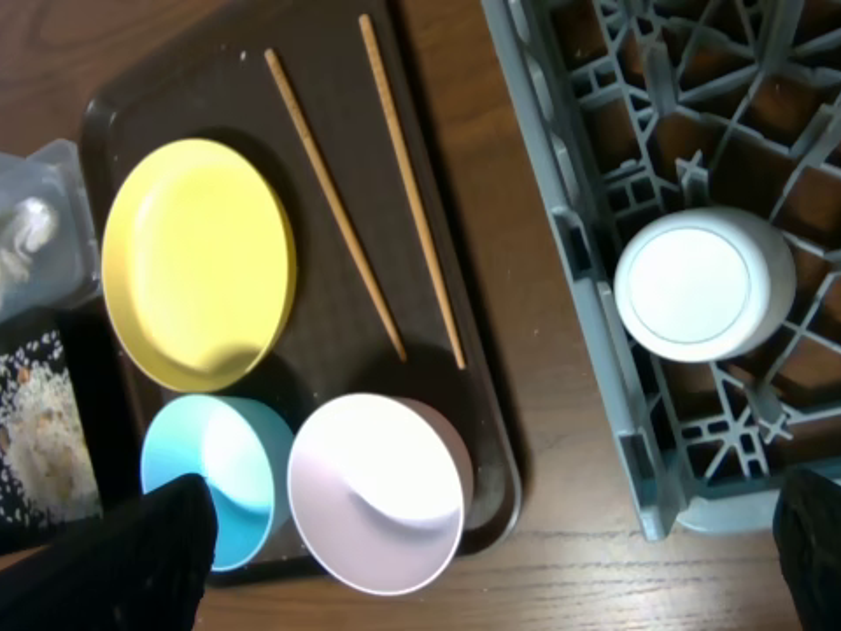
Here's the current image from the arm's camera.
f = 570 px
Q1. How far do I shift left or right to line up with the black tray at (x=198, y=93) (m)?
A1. left 0.219

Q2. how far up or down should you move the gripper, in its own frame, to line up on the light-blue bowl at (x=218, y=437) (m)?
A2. down 0.186

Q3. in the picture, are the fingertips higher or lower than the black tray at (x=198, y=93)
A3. lower

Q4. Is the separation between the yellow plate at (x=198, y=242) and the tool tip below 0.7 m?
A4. yes

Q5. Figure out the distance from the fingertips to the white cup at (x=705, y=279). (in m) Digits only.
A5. 0.149

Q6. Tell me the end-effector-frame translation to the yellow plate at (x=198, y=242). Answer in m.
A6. left 0.219 / down 0.059 / forward 0.341

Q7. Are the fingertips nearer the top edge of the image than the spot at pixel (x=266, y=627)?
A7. yes

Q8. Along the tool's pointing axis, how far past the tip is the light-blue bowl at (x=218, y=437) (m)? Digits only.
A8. 0.269

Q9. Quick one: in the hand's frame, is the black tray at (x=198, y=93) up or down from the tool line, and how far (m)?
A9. up 0.045

